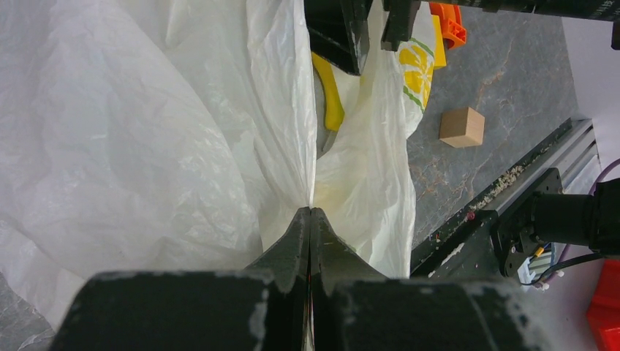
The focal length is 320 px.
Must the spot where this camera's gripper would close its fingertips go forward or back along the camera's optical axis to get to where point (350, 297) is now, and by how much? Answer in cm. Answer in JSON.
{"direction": "back", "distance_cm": 11.7}

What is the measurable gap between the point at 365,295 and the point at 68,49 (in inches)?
7.04

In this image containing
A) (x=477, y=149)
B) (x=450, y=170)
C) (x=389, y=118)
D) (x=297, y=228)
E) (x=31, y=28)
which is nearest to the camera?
(x=297, y=228)

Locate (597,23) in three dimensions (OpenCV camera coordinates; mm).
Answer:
(458, -248, 510)

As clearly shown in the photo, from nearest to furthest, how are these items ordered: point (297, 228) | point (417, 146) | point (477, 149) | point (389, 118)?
point (297, 228) → point (389, 118) → point (417, 146) → point (477, 149)

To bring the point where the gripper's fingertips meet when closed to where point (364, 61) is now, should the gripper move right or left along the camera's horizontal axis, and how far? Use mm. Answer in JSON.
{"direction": "right", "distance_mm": 32}

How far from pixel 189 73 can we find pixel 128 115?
38 millimetres

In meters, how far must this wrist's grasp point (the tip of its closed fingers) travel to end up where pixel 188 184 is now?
0.063

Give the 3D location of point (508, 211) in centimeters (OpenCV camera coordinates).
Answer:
(23.9, 4.3, 39.0)

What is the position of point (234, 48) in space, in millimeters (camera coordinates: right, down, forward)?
(-44, -69, 171)

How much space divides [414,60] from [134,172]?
19.7 centimetres

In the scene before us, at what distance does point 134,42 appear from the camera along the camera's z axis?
0.507ft

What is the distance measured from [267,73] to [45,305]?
0.512 ft

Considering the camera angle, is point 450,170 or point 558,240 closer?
point 450,170

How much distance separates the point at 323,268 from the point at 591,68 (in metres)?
0.697

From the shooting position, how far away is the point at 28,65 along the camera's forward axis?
0.478 ft

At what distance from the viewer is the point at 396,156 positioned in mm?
208

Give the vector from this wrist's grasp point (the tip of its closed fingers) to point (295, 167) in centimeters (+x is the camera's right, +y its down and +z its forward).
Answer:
(-0.8, -2.3, 0.6)

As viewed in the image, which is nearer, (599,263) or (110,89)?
(110,89)

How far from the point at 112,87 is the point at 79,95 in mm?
14

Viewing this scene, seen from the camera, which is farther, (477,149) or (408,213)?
(477,149)

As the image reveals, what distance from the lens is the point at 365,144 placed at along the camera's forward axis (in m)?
0.209

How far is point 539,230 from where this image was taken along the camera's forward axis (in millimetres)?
397

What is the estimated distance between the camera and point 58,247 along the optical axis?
149mm

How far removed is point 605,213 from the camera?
0.339 metres

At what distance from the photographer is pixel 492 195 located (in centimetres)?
38.7

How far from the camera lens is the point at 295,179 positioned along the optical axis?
155 mm
